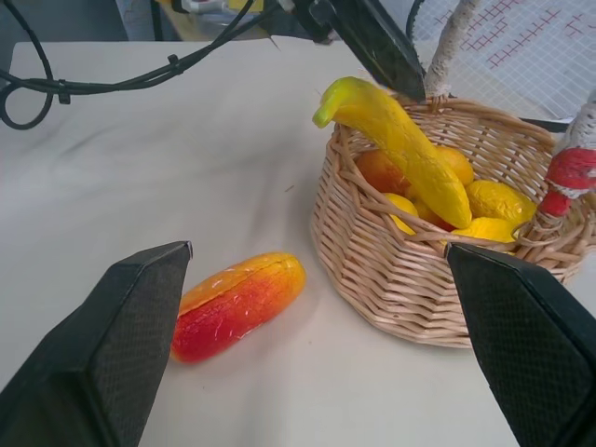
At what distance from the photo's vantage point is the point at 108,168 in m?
0.361

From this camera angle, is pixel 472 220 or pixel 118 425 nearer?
pixel 118 425

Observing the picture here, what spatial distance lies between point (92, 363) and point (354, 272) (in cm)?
22.9

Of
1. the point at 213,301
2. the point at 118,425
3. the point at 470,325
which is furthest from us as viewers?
the point at 213,301

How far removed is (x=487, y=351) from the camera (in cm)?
8.0

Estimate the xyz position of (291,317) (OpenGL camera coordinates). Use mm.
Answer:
(0, -70, -270)

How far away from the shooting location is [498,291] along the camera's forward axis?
0.077 metres

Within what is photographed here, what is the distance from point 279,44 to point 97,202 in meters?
0.457

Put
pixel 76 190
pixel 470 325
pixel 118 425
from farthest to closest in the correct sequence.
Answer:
pixel 76 190 > pixel 470 325 > pixel 118 425

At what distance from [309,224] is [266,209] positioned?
0.043 m

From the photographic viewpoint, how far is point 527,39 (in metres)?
0.632

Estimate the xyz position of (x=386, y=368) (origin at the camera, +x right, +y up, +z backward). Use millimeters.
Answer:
(64, -100, -249)

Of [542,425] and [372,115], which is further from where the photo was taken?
[372,115]

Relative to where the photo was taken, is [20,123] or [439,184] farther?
[20,123]

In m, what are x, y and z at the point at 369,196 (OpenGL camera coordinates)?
(0.049, 0.015, -0.235)

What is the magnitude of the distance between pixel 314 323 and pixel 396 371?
6.4cm

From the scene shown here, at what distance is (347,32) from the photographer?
20.6cm

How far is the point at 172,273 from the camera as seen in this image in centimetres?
8.8

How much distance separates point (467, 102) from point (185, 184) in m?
0.277

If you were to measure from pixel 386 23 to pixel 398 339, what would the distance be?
0.205 metres

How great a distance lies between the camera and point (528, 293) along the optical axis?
0.068 meters

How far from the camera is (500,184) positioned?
1.112ft

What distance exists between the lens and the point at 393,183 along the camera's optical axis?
343 mm
